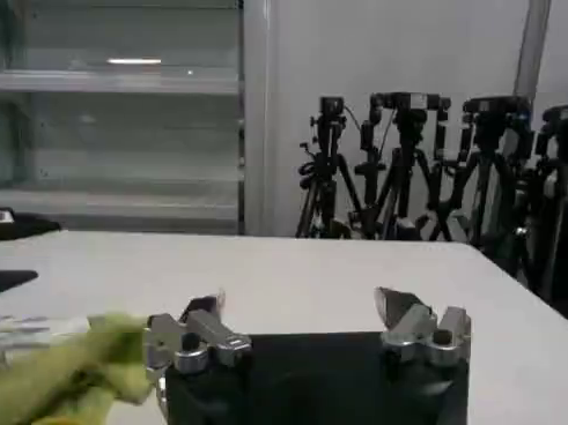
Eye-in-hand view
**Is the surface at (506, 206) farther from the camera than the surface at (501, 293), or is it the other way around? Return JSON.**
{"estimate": "surface at (506, 206)"}

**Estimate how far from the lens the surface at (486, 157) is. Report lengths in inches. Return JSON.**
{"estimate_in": 48.8}

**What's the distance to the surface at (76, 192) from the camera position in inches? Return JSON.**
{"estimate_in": 51.8}

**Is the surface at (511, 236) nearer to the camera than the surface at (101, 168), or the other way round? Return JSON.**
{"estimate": "surface at (511, 236)"}

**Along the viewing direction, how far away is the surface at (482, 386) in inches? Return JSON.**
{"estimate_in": 12.3}

